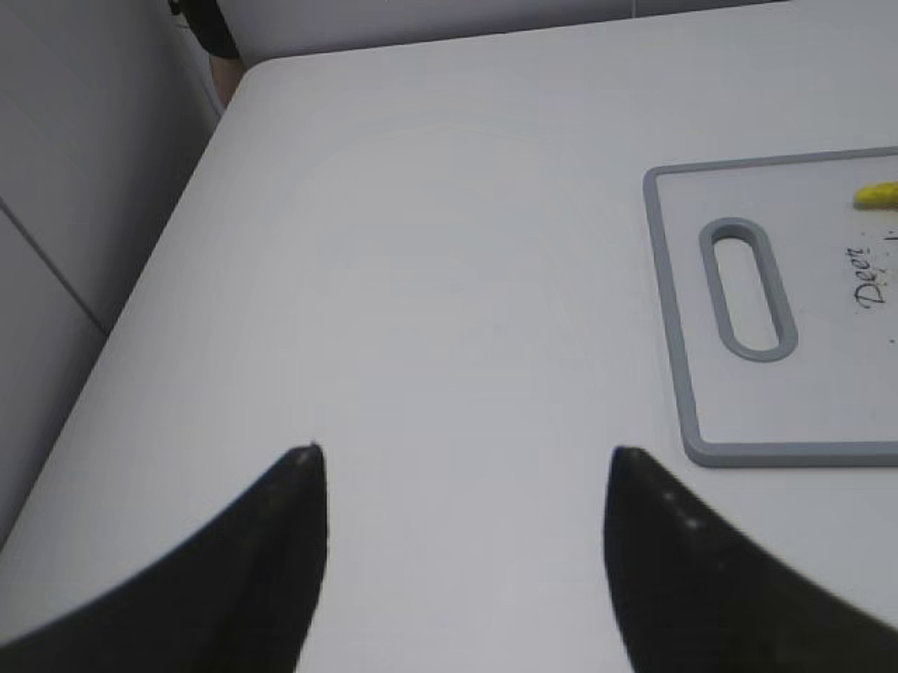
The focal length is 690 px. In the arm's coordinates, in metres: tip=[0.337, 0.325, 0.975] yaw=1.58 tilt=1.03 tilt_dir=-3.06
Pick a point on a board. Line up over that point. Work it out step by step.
Board: at (674, 281)
Where the gripper would land: below the image
Error right in the image ≈ 0.105 m
Error up in the image ≈ 0.231 m
Image right, in the arm's axes = (cos(yaw), sin(yaw)) = (cos(1.58), sin(1.58)) = (-0.009, 1.000)
Image up, in the arm's axes = (-sin(yaw), cos(yaw)) = (-1.000, -0.009)
Move = error right · image right + error up · image up = 0.105 · (-0.009, 1.000) + 0.231 · (-1.000, -0.009) = (-0.232, 0.103) m
Target = tip + move = (0.337, 0.325) + (-0.232, 0.103) = (0.105, 0.428) m
Length of the move = √((-0.232)² + 0.103²) = 0.254 m
Lined up before the move (within 0.02 m)? 0.254 ≥ 0.02, so no
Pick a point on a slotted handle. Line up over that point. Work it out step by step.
Slotted handle: at (751, 288)
Where the gripper would land: below the image
Error right in the image ≈ 0.148 m
Error up in the image ≈ 0.221 m
Image right, in the arm's axes = (cos(yaw), sin(yaw)) = (cos(1.58), sin(1.58)) = (-0.009, 1.000)
Image up, in the arm's axes = (-sin(yaw), cos(yaw)) = (-1.000, -0.009)
Move = error right · image right + error up · image up = 0.148 · (-0.009, 1.000) + 0.221 · (-1.000, -0.009) = (-0.222, 0.146) m
Target = tip + move = (0.337, 0.325) + (-0.222, 0.146) = (0.115, 0.471) m
Length of the move = √((-0.222)² + 0.146²) = 0.266 m
Lined up before the move (within 0.02 m)? 0.266 ≥ 0.02, so no
